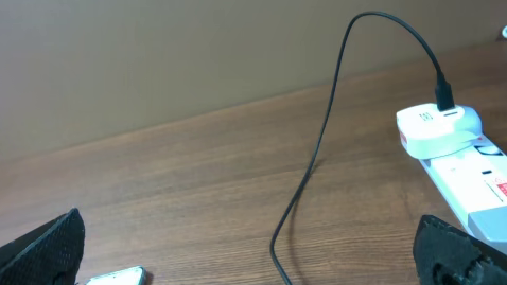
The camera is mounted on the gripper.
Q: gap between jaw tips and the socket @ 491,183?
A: 27.2 centimeters, roughly.
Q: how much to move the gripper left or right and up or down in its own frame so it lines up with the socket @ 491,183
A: Shift 19.7 centimeters right and 10.3 centimeters down.
